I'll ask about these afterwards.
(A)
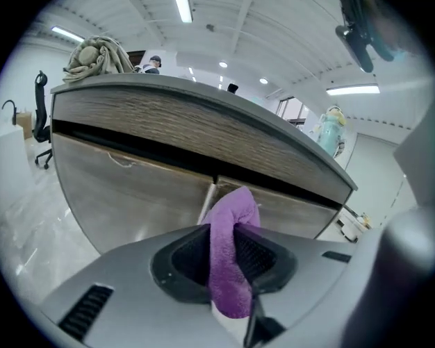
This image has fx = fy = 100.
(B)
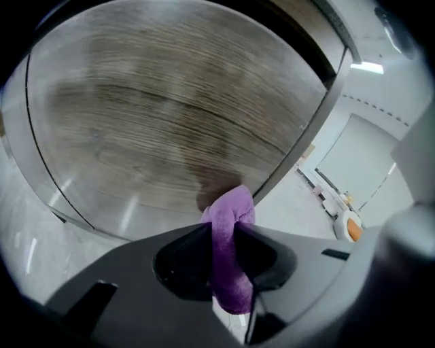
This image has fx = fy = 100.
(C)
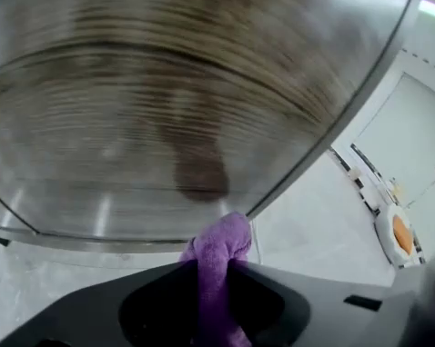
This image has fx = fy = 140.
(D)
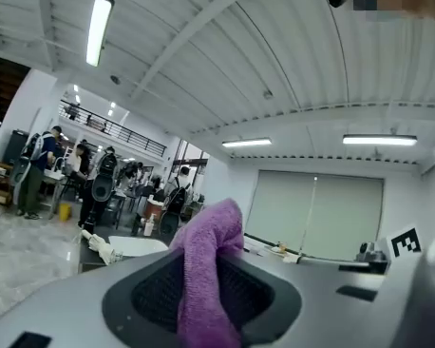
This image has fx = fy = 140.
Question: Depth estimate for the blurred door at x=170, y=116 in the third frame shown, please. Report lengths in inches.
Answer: 3.1 inches.

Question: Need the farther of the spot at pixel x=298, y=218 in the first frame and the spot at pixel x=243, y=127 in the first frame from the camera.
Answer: The spot at pixel x=298, y=218 in the first frame.

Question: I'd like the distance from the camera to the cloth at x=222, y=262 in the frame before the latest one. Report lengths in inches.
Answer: 3.2 inches.

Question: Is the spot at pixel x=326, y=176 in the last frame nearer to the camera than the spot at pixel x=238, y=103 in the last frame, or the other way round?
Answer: The spot at pixel x=238, y=103 in the last frame.

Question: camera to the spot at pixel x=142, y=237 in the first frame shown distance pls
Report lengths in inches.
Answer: 5.9 inches.

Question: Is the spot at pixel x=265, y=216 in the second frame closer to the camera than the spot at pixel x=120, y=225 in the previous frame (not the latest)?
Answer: No.

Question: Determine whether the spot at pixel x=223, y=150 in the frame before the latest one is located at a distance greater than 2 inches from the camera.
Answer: Yes.

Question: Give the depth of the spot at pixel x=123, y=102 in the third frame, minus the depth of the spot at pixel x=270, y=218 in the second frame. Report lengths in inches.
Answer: -30.9 inches.

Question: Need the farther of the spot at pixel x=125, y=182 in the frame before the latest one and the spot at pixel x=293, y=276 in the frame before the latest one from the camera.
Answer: The spot at pixel x=125, y=182 in the frame before the latest one.

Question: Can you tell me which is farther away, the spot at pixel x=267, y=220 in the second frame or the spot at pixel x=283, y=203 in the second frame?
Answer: The spot at pixel x=283, y=203 in the second frame.

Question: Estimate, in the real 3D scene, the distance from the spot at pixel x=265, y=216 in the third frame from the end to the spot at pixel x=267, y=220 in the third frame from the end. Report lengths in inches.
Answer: 1.4 inches.

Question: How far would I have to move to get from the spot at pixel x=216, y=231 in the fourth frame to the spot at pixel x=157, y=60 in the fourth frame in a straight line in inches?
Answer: 86.7 inches.

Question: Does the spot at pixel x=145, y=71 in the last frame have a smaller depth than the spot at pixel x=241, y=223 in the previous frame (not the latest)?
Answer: No.

